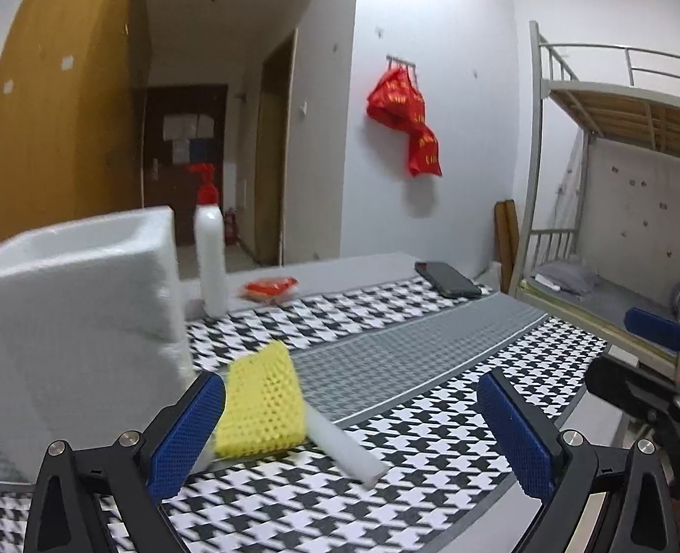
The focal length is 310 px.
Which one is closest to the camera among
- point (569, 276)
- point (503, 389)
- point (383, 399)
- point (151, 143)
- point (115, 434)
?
point (503, 389)

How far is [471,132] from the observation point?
1.742 m

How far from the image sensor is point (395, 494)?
0.165 metres

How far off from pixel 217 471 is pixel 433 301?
1.296 feet

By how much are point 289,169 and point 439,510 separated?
2097 millimetres

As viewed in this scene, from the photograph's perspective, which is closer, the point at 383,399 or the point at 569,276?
the point at 383,399

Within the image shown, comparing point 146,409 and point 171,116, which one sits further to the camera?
point 171,116

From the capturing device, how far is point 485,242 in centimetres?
215.7

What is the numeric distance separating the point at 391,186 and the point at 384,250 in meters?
0.356

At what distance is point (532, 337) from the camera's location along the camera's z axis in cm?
36.3

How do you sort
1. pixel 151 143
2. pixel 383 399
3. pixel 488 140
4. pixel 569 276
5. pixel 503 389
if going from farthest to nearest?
pixel 151 143
pixel 488 140
pixel 569 276
pixel 383 399
pixel 503 389

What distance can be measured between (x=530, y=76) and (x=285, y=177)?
2192mm

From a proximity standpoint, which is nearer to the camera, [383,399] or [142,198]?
[383,399]

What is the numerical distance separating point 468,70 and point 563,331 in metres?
1.944

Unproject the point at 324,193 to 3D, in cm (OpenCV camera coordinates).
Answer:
(-8.3, -44.7, 161.1)

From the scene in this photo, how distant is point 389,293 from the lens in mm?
492

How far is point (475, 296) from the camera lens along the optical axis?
1.610 ft

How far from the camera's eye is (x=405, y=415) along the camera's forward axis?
240 millimetres

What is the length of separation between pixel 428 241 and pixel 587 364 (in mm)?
1591

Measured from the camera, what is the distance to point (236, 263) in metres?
2.941

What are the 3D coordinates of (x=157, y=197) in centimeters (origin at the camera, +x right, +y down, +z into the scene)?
(-221.5, -96.9, 313.8)

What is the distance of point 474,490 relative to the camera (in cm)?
16.1

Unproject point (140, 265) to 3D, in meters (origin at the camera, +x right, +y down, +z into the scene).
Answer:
(-0.090, -0.006, 0.117)
